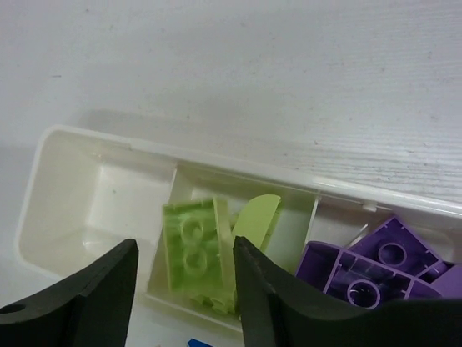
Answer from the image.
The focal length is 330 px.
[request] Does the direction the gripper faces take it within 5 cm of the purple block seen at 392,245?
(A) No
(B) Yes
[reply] (A)
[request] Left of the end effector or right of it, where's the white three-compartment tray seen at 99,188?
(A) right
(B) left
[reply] (B)
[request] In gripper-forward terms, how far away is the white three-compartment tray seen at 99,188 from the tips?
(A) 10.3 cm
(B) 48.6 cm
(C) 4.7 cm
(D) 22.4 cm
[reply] (A)
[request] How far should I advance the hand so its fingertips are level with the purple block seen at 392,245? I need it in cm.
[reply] 1.0 cm
